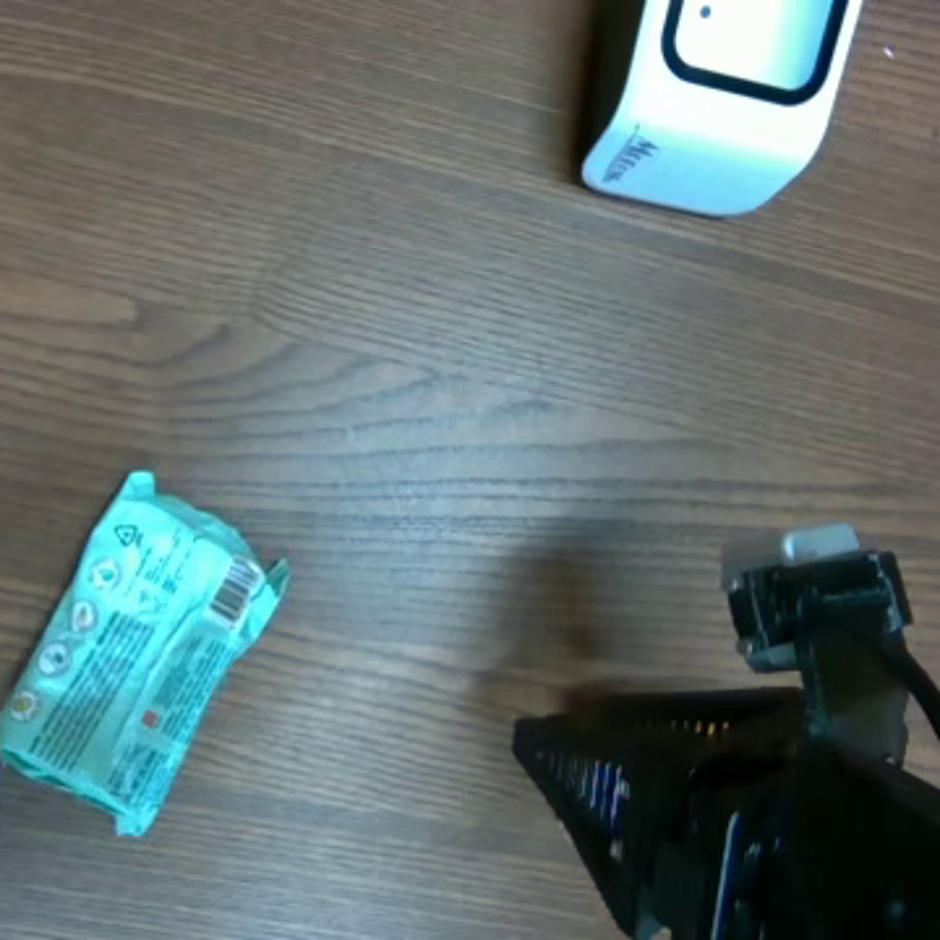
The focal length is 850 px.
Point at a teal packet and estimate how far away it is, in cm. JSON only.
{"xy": [173, 596], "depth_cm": 33.3}
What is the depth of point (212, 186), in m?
0.36
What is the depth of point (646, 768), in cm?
24.9
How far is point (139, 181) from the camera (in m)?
0.36
